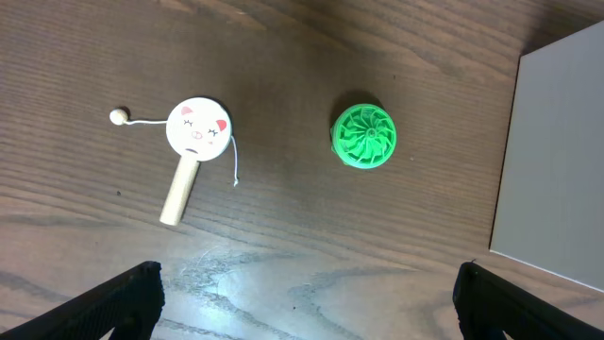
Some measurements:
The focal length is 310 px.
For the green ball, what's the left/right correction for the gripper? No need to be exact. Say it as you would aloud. Right by five centimetres
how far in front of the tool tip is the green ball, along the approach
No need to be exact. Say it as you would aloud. Sixteen centimetres
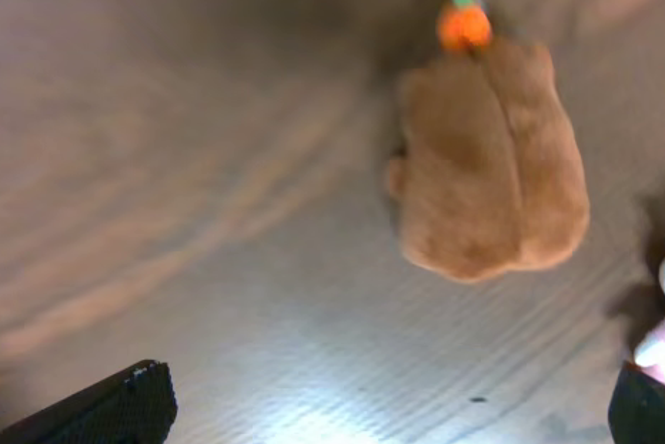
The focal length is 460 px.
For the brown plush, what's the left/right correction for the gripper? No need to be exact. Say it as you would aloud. Right by four centimetres
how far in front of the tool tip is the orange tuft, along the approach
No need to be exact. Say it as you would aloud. Sixteen centimetres
